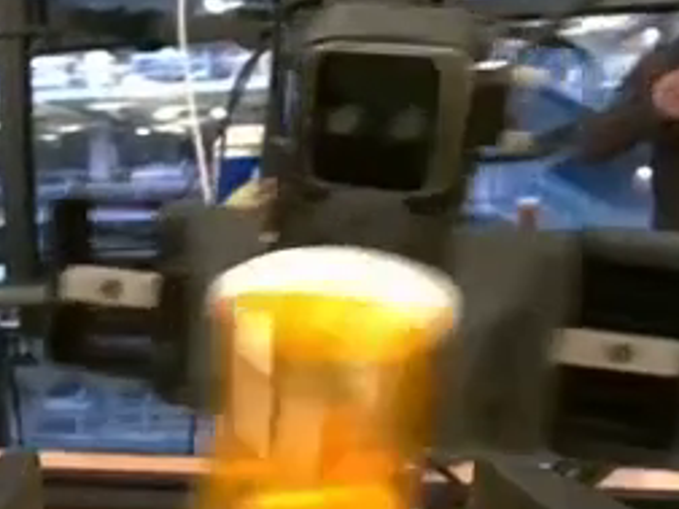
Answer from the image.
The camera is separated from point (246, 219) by 24cm.
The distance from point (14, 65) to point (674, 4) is 255cm.
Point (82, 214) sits 26cm from the camera.
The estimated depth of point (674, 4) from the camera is 312cm.
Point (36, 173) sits 111cm from the camera.
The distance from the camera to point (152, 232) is 26cm.
